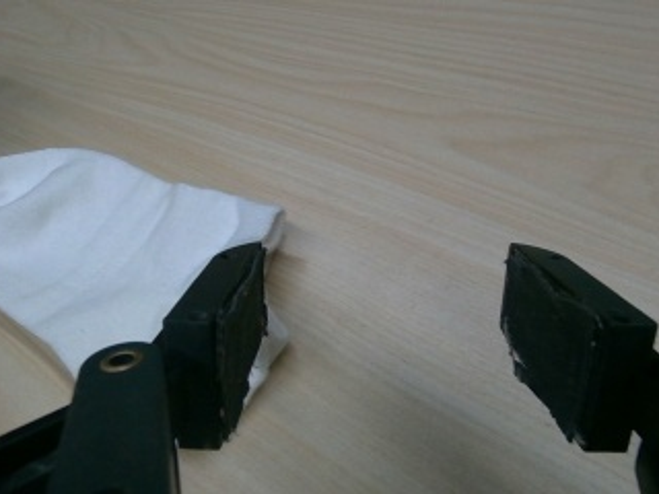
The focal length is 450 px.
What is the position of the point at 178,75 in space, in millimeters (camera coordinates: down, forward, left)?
(-104, 273, 91)

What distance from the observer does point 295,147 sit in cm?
21.4

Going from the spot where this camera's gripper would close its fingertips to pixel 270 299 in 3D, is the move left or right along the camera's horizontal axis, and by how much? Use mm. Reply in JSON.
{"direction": "left", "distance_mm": 34}

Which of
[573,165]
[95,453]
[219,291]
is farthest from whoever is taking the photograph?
[573,165]

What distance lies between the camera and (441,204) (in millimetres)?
177

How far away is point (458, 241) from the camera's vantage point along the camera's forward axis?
0.166 m

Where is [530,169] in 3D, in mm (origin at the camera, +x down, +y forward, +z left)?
(-32, 180, -82)

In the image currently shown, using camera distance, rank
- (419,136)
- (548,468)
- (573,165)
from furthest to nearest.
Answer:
(419,136) > (573,165) > (548,468)

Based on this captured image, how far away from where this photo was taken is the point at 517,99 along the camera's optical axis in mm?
206

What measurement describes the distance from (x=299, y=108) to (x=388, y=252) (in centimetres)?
10.4

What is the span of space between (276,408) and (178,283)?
0.201ft

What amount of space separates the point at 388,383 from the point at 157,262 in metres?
0.102

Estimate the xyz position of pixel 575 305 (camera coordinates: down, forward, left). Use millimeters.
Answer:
(9, 69, -39)

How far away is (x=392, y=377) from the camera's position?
14.1 centimetres

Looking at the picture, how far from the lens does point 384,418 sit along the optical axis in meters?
0.134

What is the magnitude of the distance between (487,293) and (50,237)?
18.5 cm

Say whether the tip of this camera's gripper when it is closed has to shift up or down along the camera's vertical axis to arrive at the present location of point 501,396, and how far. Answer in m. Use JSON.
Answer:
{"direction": "down", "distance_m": 0.038}

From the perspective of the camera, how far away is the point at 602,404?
65 mm

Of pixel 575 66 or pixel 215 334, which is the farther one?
pixel 575 66

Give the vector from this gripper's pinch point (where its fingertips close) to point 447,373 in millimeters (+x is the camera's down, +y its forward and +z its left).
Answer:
(33, 26, -24)

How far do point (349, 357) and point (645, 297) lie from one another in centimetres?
9.8

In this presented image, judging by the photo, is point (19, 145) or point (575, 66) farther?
point (19, 145)

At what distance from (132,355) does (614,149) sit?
0.191 meters

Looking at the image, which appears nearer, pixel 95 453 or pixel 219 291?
pixel 95 453

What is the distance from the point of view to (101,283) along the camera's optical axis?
18.1 cm

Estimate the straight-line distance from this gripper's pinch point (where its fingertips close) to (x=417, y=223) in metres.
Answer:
0.068

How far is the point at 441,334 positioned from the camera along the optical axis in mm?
146
